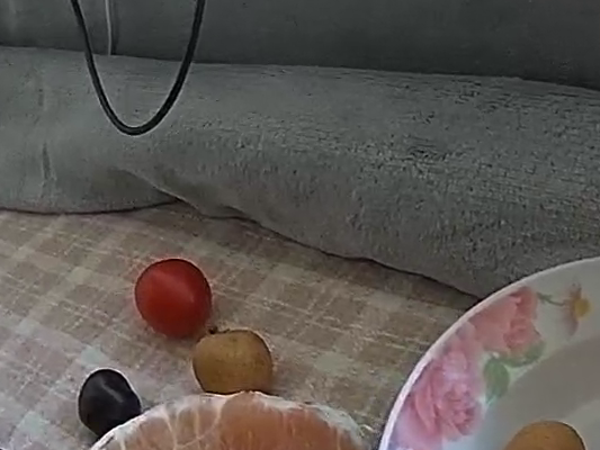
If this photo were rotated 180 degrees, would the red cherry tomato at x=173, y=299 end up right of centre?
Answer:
yes
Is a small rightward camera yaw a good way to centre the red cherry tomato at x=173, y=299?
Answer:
no
